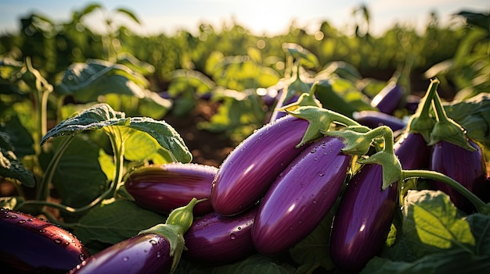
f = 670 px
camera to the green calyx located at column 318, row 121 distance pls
731 mm
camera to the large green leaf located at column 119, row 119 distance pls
775 mm
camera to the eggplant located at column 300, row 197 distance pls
691 mm
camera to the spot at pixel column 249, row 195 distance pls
726 mm
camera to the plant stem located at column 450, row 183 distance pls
727 mm
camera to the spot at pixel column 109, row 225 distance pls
869 mm
